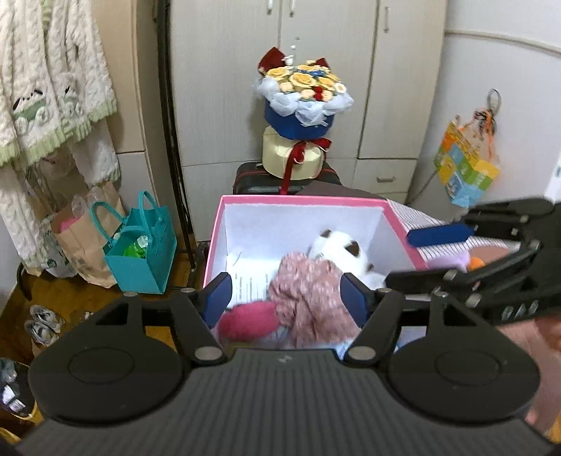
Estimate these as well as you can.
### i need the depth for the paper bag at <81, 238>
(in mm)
695mm

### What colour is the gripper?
Black

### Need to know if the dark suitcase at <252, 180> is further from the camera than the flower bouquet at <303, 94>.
yes

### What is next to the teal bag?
A brown paper bag

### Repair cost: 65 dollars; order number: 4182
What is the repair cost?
The repair cost is 65 dollars.

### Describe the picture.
A black gripper is in front of a white box with a pink rim holding pink items and a round white object, in a room with bags, a bouquet and pale cabinets.

